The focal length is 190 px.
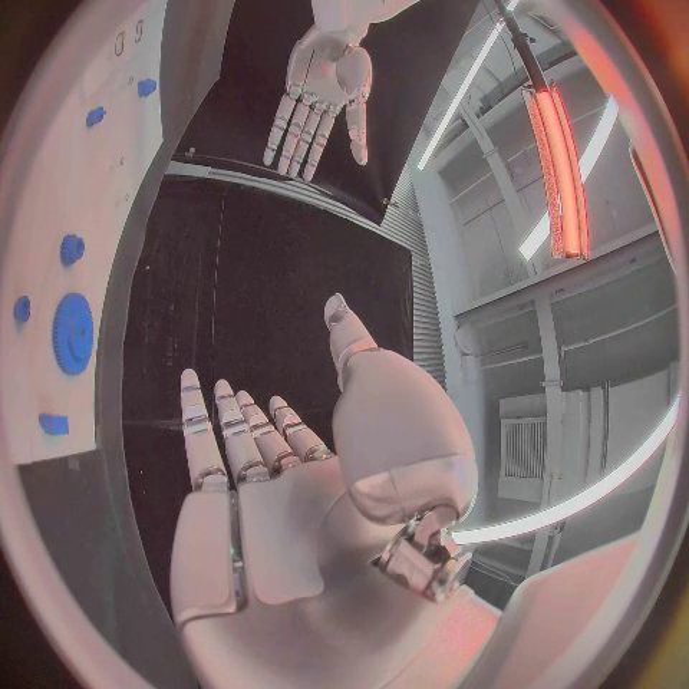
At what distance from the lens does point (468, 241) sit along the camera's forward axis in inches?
77.26

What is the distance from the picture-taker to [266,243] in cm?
64.2

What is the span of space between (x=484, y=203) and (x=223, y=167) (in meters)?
2.697

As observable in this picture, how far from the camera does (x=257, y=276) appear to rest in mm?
621

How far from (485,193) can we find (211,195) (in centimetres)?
278.1

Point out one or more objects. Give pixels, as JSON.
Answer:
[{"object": "disc", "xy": [72, 335]}]

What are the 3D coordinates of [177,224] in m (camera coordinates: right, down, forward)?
(-0.554, -0.330, 0.481)

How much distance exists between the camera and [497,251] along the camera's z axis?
175.1 cm

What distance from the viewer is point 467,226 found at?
1965 millimetres

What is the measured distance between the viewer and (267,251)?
643 millimetres

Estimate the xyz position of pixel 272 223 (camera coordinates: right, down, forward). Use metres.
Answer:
(-0.250, -0.368, 0.657)

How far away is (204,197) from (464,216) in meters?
2.700

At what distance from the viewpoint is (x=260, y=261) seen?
0.628 metres

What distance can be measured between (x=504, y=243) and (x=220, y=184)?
2713 millimetres

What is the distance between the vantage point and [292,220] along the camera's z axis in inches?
27.52
